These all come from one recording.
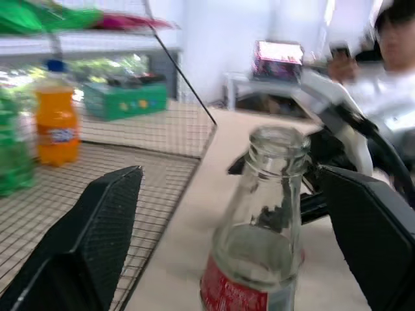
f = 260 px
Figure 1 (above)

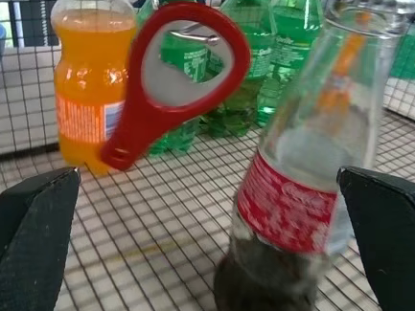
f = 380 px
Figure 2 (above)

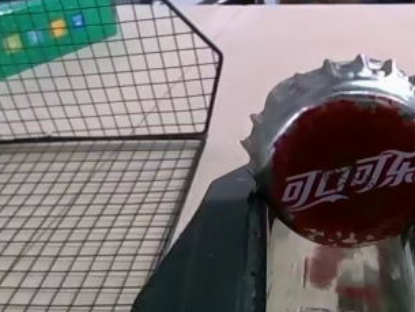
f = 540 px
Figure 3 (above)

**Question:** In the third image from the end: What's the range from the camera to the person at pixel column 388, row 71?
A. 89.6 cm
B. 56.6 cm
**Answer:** A

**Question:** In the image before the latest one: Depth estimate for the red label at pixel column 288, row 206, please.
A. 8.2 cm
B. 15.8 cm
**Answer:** B

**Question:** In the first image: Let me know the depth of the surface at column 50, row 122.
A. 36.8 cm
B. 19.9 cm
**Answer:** A

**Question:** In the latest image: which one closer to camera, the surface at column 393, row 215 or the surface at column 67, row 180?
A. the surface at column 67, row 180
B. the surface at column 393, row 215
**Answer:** B

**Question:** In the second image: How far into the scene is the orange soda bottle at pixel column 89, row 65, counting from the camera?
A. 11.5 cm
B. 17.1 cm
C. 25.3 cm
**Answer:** C

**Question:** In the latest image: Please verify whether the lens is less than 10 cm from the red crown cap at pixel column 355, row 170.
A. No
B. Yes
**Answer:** B

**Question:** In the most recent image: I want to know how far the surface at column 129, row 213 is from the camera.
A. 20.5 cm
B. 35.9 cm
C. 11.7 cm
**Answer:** B

